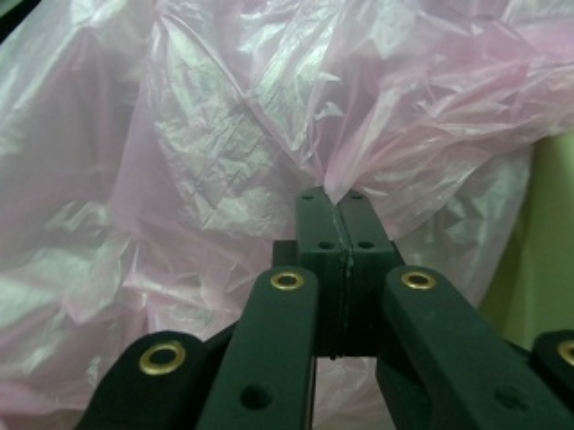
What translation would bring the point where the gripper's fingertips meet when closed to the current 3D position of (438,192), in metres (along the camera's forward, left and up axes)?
(0.011, -0.036, 0.015)

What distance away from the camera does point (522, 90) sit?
11.2cm

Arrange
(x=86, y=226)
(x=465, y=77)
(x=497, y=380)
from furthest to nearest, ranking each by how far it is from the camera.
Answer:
(x=86, y=226) > (x=465, y=77) > (x=497, y=380)

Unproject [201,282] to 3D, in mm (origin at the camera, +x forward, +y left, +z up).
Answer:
(154, 33, -26)

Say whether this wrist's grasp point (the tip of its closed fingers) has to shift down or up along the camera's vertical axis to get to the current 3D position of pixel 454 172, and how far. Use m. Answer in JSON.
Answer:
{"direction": "up", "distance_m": 0.021}

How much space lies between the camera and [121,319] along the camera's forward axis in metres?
0.156

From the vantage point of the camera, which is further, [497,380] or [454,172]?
[454,172]

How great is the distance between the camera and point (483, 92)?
0.114 meters

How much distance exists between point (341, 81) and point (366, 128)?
0.021 metres

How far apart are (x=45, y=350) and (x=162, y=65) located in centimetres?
11.7

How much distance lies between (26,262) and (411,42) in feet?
0.540

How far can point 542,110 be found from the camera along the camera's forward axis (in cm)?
11.2

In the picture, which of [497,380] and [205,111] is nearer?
[497,380]

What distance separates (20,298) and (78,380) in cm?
3.9

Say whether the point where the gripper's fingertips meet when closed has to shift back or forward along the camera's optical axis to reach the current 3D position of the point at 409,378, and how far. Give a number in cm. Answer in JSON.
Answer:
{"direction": "back", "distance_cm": 4.4}

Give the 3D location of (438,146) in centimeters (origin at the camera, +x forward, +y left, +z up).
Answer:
(11.9, -4.7, 2.1)

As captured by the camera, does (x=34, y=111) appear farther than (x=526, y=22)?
Yes

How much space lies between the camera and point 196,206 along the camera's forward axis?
0.479ft

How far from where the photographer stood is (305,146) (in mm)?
131

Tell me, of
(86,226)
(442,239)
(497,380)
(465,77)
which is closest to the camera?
(497,380)

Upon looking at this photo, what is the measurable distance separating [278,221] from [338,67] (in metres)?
0.056

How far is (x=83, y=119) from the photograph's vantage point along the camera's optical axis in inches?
6.30

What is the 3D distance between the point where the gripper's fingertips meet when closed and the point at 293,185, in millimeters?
33

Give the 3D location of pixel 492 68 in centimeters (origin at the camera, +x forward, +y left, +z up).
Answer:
(11.6, -6.2, 4.5)

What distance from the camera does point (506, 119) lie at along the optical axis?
0.373ft

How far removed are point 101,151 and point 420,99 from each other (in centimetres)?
12.8

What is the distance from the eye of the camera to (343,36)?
133mm
